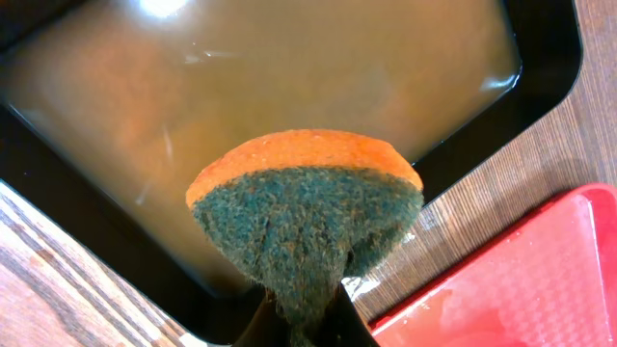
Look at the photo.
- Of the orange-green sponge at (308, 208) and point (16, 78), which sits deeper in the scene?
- Point (16, 78), it's more distant.
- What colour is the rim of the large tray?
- Black.
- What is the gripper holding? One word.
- Sponge
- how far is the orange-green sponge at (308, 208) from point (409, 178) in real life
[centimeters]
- Around 2.6 cm, point to point.
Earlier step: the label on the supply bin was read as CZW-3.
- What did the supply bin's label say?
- CZW-3
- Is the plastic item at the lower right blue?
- No, it's pinkish red.
